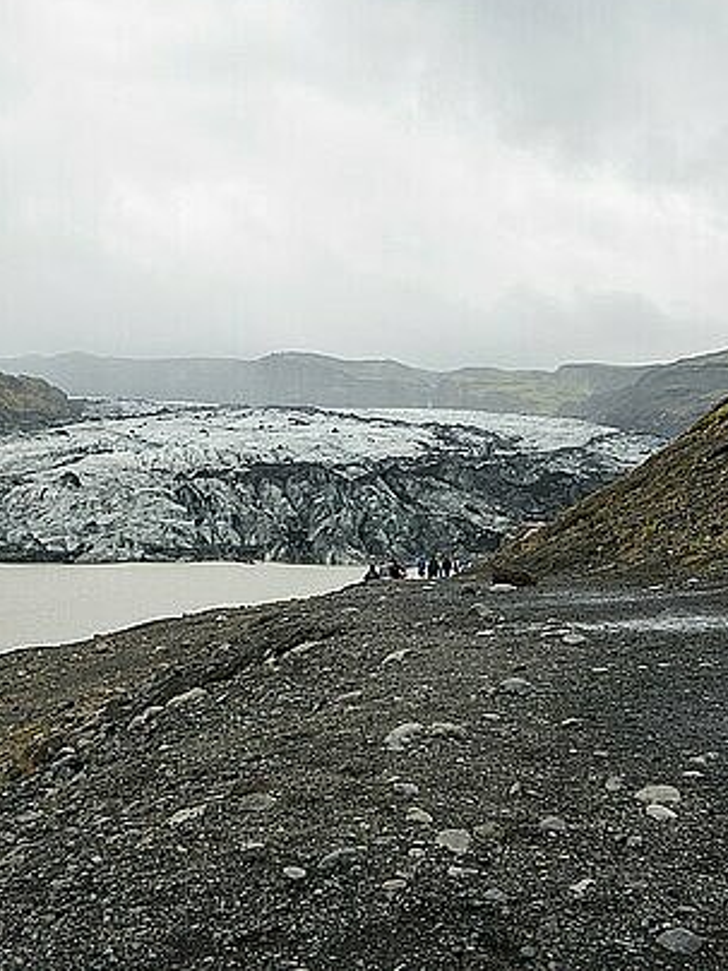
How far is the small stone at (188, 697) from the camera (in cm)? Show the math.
Edges: (167, 707), (205, 689)
Physical size ≈ 38.0 cm
Size in pixels = √((205 − 167)² + (707 − 689)²) = 42 px
Focal length ≈ 1110 px
Distance = focal length × physical size / size in pixels = 1110 × 38.0 / 42 = 1004.3 cm
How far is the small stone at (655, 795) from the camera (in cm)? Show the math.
Edges: (635, 794), (681, 796)
Physical size ≈ 21.5 cm
Size in pixels = √((681 − 635)² + (796 − 794)²) = 46 px
Distance = focal length × physical size / size in pixels = 1110 × 21.5 / 46 = 518.8 cm
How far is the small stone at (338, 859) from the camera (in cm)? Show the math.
Edges: (317, 865), (358, 850)
Physical size ≈ 19.0 cm
Size in pixels = √((358 − 317)² + (865 − 850)²) = 44 px
Distance = focal length × physical size / size in pixels = 1110 × 19.0 / 44 = 479.3 cm
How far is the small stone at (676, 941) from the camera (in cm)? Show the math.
Edges: (658, 934), (701, 947)
Physical size ≈ 15.9 cm
Size in pixels = √((701 − 658)² + (947 − 934)²) = 45 px
Distance = focal length × physical size / size in pixels = 1110 × 15.9 / 45 = 392.2 cm
